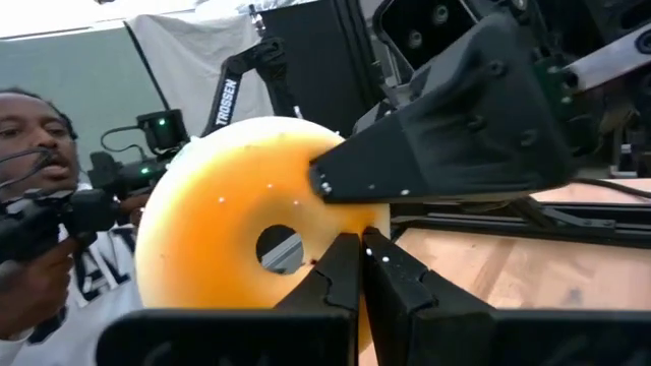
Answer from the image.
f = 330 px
(1) what is distance of the yellow-orange donut at (219, 203) to the camera
A) 19.3 centimetres
B) 10.4 centimetres
Solution: B
(2) Where along the depth axis is point (579, 43), counting from the camera?
A) 22.6 centimetres
B) 10.9 centimetres
Solution: B
(3) Find the real distance, not the image one, between point (19, 64) and the yellow-orange donut at (219, 203).
A) 335.0 centimetres
B) 235.2 centimetres
Solution: B
